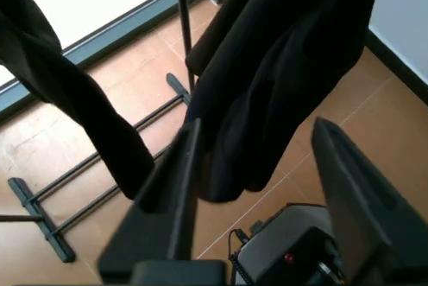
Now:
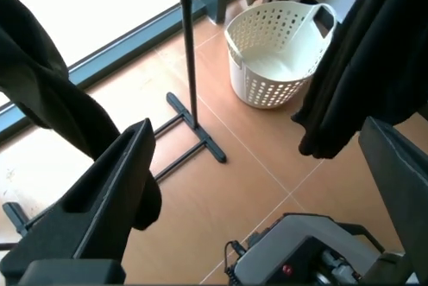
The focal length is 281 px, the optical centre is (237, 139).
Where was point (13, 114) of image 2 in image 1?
[15, 92]
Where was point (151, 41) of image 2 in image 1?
[151, 21]
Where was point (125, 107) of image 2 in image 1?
[125, 87]
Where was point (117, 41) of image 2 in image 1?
[116, 22]
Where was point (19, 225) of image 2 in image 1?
[24, 199]
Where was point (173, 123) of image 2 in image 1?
[172, 103]
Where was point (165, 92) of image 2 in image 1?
[165, 72]
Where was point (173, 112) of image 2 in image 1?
[173, 93]
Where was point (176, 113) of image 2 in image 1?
[175, 94]
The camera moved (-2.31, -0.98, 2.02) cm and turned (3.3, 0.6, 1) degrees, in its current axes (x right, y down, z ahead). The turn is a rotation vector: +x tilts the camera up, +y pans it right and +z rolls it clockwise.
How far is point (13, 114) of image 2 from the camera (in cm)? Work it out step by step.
Same point in image 1: (15, 92)
Lens distortion: small
With the camera's turn undone = (15, 92) rotated by (-3.3, -0.6, -1) degrees = (11, 112)
Parallax in x = 11 - 13 = -2 px, too small to triangulate
Depth by eye ≈ 117.3 cm
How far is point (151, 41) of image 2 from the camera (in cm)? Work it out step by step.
Same point in image 1: (151, 21)
Lens distortion: small
With the camera's turn undone = (151, 21) rotated by (-3.3, -0.6, -1) degrees = (148, 41)
Parallax in x = 148 - 151 = -3 px, too small to triangulate
Depth by eye ≈ 140.2 cm
